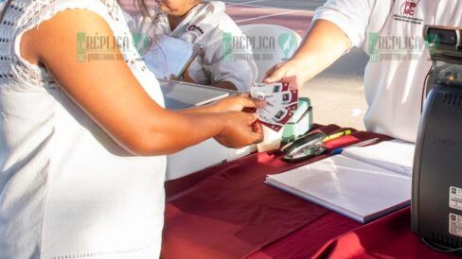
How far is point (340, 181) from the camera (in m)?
1.777
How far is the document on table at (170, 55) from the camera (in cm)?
306.2
